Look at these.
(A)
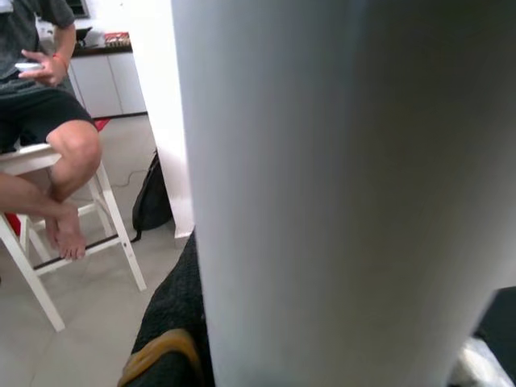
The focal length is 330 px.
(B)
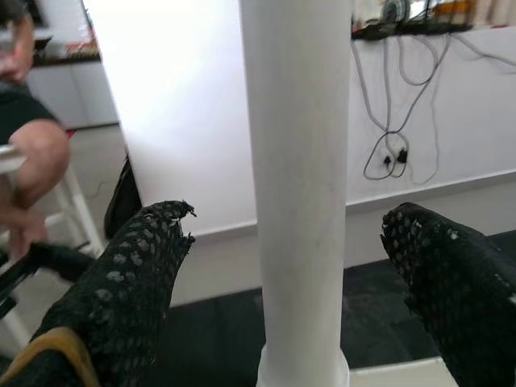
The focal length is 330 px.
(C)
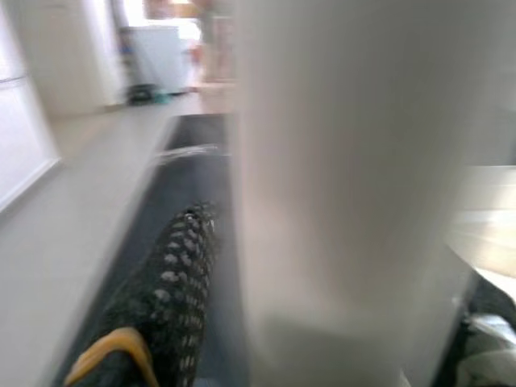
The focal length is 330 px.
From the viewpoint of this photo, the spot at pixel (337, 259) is 6.1 centimetres away.
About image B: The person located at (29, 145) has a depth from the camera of 93.0 centimetres.
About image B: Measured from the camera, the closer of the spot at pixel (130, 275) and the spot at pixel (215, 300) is the spot at pixel (130, 275).
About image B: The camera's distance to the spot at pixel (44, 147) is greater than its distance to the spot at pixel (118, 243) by 85.2 centimetres.
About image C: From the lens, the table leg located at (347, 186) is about 5.3 centimetres away.
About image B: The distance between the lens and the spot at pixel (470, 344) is 6.4 centimetres.
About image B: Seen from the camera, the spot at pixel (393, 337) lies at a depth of 23.9 centimetres.
